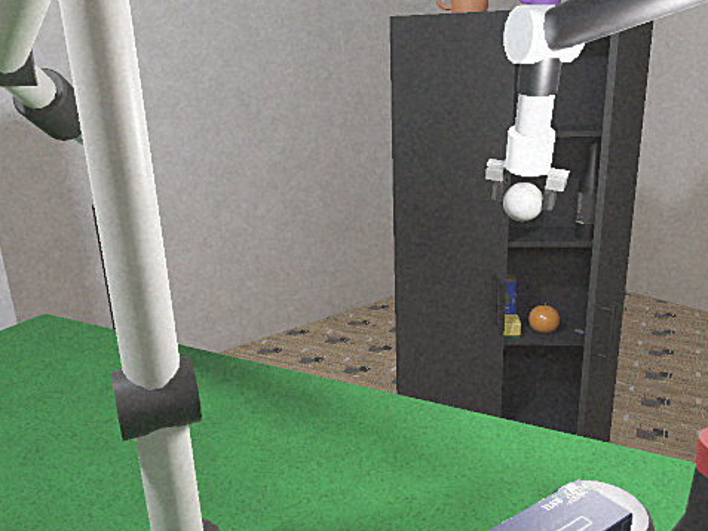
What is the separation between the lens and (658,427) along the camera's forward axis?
6.819ft

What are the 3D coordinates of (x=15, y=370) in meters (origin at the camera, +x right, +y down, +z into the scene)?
(-0.538, 0.166, 0.952)

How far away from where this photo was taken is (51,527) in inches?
23.95

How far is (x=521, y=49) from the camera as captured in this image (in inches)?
28.45

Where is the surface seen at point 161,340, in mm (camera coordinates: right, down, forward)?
(-148, 57, 459)

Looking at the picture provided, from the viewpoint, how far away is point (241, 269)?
2.775 m

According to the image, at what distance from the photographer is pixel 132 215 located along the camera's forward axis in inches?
16.74

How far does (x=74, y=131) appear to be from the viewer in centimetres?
76.1

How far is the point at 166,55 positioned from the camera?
7.748 feet

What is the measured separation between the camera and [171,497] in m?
0.495

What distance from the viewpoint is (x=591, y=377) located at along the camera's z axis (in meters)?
1.313

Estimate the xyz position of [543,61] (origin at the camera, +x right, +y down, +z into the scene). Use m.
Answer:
(0.232, -0.250, 0.730)
